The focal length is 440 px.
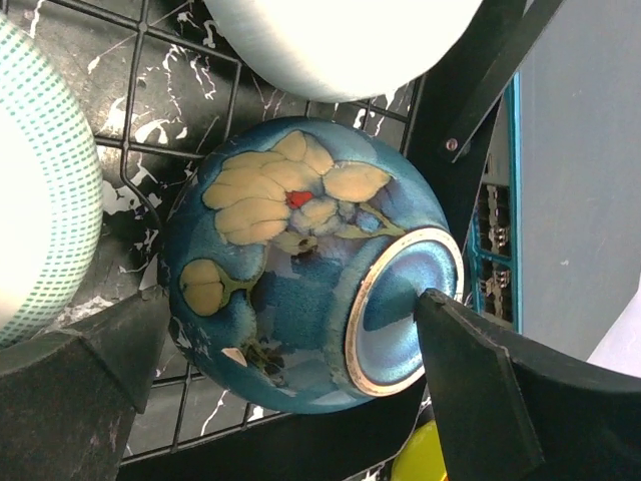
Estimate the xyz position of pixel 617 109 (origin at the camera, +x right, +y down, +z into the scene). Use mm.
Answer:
(243, -107, 358)

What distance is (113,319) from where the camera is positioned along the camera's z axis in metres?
0.11

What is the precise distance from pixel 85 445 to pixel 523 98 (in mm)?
273

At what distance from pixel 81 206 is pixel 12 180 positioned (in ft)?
0.07

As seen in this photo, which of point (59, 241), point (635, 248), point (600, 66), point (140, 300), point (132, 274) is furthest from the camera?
point (635, 248)

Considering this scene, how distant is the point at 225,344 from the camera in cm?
13.5

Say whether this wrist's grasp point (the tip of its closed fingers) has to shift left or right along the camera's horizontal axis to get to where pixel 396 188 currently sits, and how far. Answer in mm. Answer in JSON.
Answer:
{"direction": "right", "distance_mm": 35}

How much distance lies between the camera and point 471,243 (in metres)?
0.34

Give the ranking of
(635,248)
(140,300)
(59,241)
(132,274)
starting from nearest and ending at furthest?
(59,241)
(140,300)
(132,274)
(635,248)

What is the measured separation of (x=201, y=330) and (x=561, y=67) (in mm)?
275

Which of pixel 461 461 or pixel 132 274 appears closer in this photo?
pixel 461 461

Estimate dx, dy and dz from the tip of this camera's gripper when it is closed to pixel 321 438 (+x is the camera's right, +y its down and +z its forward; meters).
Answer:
(0.011, 0.085, 0.077)

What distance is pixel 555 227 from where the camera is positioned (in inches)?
13.40

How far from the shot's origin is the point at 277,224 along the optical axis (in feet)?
0.43

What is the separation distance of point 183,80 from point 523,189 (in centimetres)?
22.6

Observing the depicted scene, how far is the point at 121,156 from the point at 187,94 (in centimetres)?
3.6

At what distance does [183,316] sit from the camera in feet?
0.47

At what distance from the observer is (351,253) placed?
127 mm

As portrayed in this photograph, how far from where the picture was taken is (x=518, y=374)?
7.9 centimetres

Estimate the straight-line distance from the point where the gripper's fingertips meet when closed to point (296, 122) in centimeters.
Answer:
6.3

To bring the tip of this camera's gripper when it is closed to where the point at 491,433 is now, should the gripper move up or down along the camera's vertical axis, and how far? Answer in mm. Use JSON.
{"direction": "down", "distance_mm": 21}

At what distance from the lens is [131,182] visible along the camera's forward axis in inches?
6.58

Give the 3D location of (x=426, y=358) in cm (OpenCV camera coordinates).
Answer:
(3.3, 3.7, 13.6)

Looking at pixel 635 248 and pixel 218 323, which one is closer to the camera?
pixel 218 323

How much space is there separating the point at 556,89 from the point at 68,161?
0.29 m

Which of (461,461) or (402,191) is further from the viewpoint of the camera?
(402,191)

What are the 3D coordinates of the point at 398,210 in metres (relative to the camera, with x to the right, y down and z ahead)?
(0.024, -0.009, 0.138)
